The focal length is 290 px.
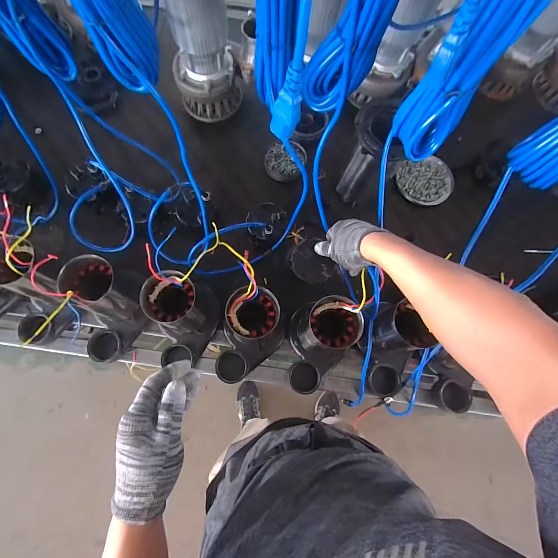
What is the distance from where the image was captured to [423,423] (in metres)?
1.270

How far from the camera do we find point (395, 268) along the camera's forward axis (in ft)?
1.342

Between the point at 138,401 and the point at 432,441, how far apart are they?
1.373 meters

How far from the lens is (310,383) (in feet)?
1.953

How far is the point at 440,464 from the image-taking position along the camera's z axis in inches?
48.80

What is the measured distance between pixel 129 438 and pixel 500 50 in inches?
20.34

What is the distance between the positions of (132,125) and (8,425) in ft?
4.961

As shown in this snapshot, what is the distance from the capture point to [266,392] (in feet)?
4.430

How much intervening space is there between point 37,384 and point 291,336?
1436 mm

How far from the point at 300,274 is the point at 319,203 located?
13.8 cm

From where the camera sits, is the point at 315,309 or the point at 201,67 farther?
the point at 201,67

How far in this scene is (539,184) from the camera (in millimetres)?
420

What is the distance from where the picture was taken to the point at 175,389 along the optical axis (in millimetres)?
306

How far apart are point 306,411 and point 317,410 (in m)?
0.053

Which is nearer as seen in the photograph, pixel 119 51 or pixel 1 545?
pixel 119 51

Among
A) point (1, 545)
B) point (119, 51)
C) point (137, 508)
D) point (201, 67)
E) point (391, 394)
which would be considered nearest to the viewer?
point (137, 508)

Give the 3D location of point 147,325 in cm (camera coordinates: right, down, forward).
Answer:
(-29.5, 10.5, 63.0)

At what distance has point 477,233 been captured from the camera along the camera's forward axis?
516mm

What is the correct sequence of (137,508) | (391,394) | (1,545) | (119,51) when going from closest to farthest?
(137,508) < (119,51) < (391,394) < (1,545)

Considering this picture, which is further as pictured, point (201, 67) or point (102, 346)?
point (201, 67)

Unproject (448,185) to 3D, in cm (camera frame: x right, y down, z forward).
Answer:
(44.0, -24.0, 80.1)

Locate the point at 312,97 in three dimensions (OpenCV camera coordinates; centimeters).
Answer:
(4.4, -24.5, 41.7)

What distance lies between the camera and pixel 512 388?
0.278 m
